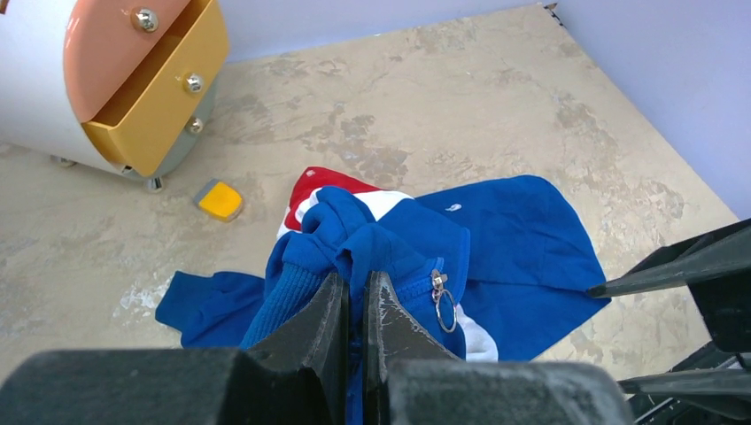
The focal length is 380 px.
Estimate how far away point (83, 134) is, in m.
0.35
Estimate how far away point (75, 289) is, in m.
0.44
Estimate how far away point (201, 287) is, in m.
0.44
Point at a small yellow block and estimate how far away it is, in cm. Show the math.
Location: (220, 199)
Endpoints: (202, 188), (238, 213)
Apparent span = sqrt((238 - 202)^2 + (213 - 188)^2) = 44 px
Actual span ≈ 5.9 cm
Depth = focal length * actual span / apparent span = 380 * 5.9 / 44 = 51.0 cm
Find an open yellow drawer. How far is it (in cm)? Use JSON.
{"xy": [150, 106], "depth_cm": 37.9}
